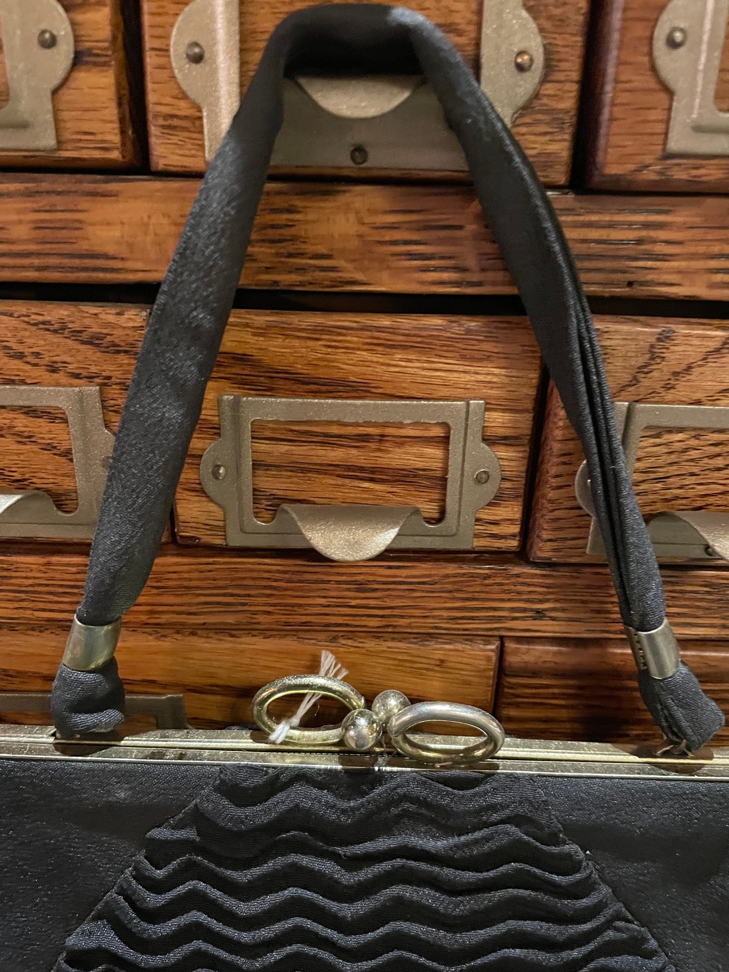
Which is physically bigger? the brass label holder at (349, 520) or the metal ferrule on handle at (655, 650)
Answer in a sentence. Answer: By real-world size, the winner out of the brass label holder at (349, 520) and the metal ferrule on handle at (655, 650) is the brass label holder.
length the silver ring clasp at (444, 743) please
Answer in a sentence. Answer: Judging from the image, the silver ring clasp at (444, 743) is about 1.4 inches long.
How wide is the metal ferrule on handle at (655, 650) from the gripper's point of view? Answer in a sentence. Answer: Side to side, the width of the metal ferrule on handle at (655, 650) is about 0.6 inches.
